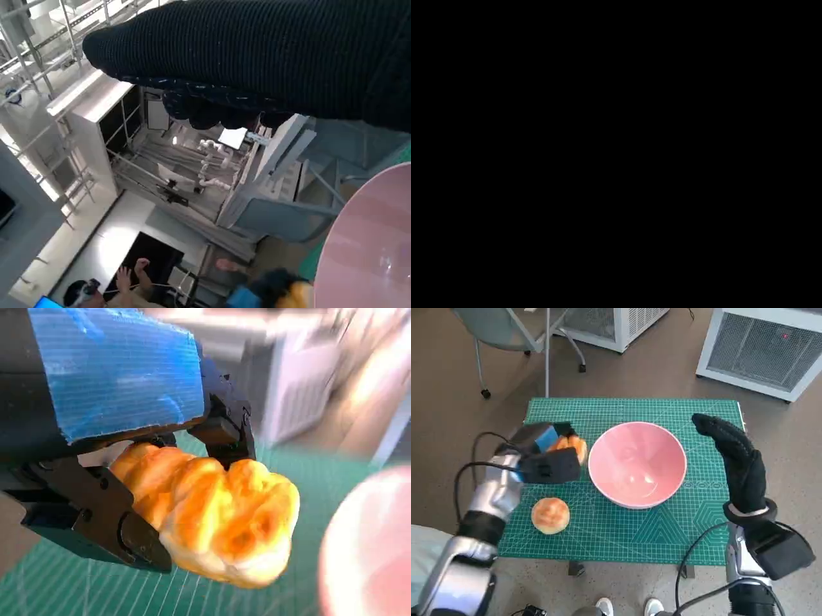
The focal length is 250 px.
Q: I'd like the distance from the camera to the spot at pixel <264, 328>. Measure in millimeters. No need to be exact. Don't use digits.
A: eight hundred fifty-one millimetres
